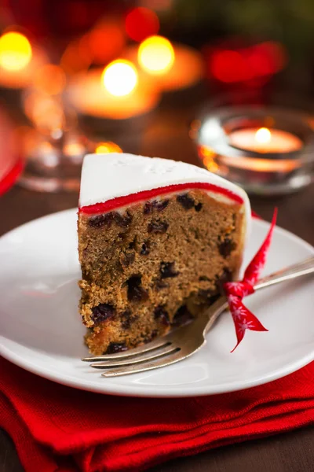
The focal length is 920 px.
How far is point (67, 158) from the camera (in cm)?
63.4
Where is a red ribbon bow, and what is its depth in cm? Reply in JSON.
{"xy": [247, 289], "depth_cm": 45.3}
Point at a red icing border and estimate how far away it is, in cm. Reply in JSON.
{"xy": [154, 193], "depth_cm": 42.7}
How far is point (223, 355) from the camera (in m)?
0.42
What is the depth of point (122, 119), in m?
0.66
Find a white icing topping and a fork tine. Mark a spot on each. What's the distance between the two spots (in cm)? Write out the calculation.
White icing topping: at (144, 178), depth ≈ 42.8 cm
Fork tine: at (130, 352), depth ≈ 42.5 cm
Offset across the image ≈ 8.0 cm
Depth offset = 42.8 − 42.5 = 0.3 cm
Straight-line distance = √(offset across the image² + depth offset²) = √(8.0² + 0.3²) = 8.0 cm
